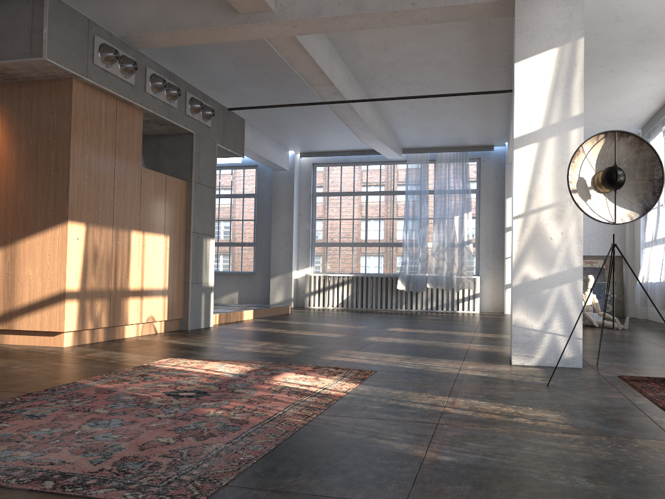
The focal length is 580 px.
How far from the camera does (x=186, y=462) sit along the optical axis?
223cm

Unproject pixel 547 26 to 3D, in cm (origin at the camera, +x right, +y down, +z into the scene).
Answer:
(169, -209, 511)

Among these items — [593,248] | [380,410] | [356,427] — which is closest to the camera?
[356,427]

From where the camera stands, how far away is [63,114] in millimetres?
5794

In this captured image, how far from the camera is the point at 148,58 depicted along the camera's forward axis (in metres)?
6.86

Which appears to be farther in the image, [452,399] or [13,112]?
[13,112]

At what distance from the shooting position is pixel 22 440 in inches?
97.8

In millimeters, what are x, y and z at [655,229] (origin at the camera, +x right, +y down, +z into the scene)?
(5695, -630, 10969)

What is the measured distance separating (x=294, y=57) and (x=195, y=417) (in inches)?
213

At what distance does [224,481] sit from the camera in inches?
79.9

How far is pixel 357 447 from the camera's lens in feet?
8.15

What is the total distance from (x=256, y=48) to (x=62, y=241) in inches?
157

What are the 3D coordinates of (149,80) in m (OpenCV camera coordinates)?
(-2.48, -2.17, 6.85)

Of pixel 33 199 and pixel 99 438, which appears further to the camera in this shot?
pixel 33 199

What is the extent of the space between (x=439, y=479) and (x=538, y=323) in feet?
10.6

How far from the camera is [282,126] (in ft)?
40.2

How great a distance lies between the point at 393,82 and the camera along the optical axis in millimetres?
9433

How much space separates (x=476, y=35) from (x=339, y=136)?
5767 millimetres

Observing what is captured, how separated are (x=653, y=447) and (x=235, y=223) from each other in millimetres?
13756

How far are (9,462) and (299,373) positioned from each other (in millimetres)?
2291

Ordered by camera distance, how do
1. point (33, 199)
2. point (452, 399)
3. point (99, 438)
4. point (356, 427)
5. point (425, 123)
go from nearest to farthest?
point (99, 438)
point (356, 427)
point (452, 399)
point (33, 199)
point (425, 123)

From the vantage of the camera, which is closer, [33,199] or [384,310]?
[33,199]

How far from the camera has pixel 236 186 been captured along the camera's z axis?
15.4m
